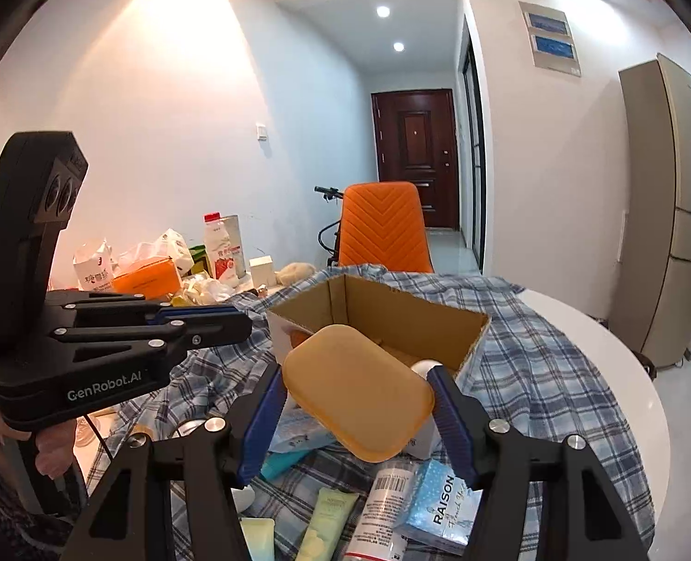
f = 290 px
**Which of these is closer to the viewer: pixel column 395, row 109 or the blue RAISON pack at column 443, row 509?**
blue RAISON pack at column 443, row 509

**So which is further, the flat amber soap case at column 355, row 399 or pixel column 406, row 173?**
pixel column 406, row 173

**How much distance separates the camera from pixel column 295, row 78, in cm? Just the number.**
165.8

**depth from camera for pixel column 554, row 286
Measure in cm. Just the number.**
141.7

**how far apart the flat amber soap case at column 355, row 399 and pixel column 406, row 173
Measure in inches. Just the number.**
170.1

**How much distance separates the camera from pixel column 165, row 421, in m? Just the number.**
0.254

